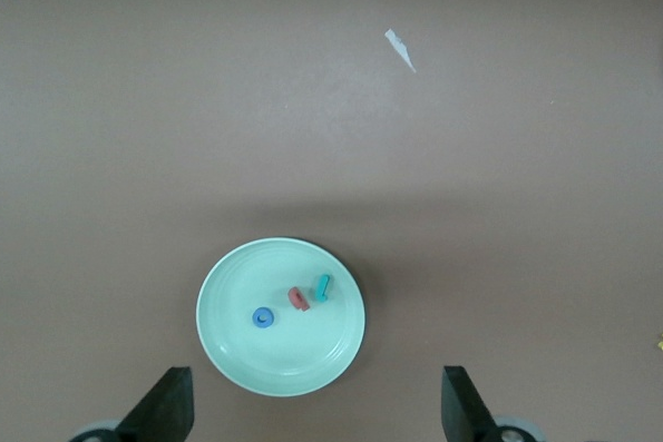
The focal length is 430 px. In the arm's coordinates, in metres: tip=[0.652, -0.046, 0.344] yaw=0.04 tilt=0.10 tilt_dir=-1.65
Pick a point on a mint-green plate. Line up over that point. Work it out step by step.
Mint-green plate: at (289, 359)
Going straight down, the gripper lands at: (340, 210)
Error right in the image ≈ -0.067 m
Error up in the image ≈ -0.184 m
Image right, in the arm's axes = (cos(yaw), sin(yaw)) = (cos(0.04), sin(0.04)) = (0.999, 0.040)
Image up, in the arm's axes = (-sin(yaw), cos(yaw)) = (-0.040, 0.999)
Move = error right * image right + error up * image up = -0.067 * (0.999, 0.040) + (-0.184) * (-0.040, 0.999) = (-0.060, -0.186) m
Goal = tip + move = (0.652, -0.046) + (-0.060, -0.186) = (0.592, -0.232) m
Length of the move = sqrt((-0.060)^2 + (-0.186)^2) = 0.195 m
Lined up before the move (within 0.02 m)? 0.195 >= 0.02, so no
